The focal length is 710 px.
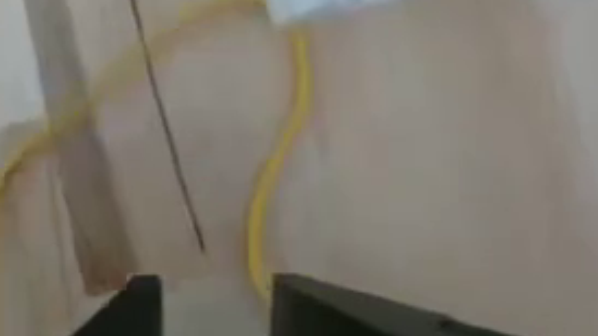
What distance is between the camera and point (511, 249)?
133 mm

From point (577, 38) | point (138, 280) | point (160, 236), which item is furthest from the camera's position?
point (577, 38)

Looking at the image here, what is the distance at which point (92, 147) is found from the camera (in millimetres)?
115

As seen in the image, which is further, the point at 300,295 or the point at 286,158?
the point at 286,158

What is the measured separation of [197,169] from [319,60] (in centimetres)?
2.8

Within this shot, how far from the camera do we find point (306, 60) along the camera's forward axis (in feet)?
0.410

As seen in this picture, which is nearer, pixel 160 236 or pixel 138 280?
pixel 138 280

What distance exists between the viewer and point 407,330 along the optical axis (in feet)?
0.287

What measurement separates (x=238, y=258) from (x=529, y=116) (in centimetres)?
5.7

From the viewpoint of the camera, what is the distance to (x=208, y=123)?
0.394 ft

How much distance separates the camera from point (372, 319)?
91 mm

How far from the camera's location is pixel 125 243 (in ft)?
0.379

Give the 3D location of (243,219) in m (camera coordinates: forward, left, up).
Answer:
(0.121, 0.010, -0.009)

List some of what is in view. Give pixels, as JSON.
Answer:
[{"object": "loose yellow band", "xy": [295, 90]}]

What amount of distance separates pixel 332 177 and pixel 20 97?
0.180 ft

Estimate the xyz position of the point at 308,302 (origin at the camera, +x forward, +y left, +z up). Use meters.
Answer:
(0.095, -0.001, -0.018)

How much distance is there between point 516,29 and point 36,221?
0.295 ft

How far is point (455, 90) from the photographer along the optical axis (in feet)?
0.431
